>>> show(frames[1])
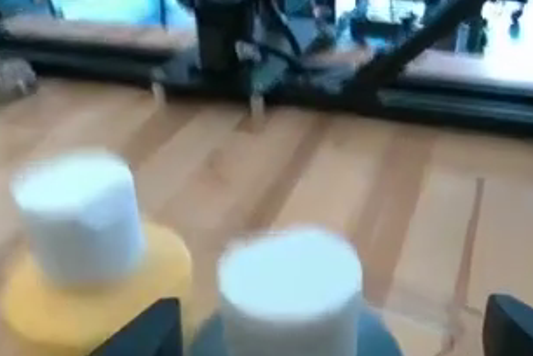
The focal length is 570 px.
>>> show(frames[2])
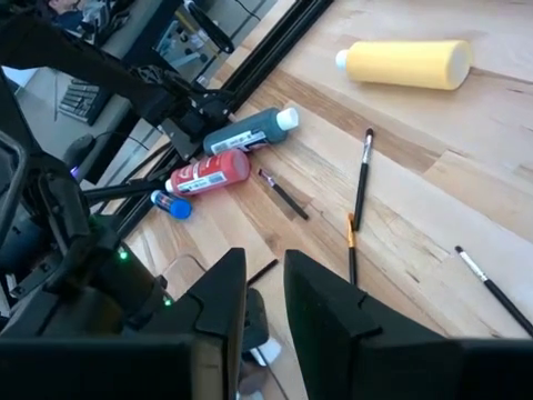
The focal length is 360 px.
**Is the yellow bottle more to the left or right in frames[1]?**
left

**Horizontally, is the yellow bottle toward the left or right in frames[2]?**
right

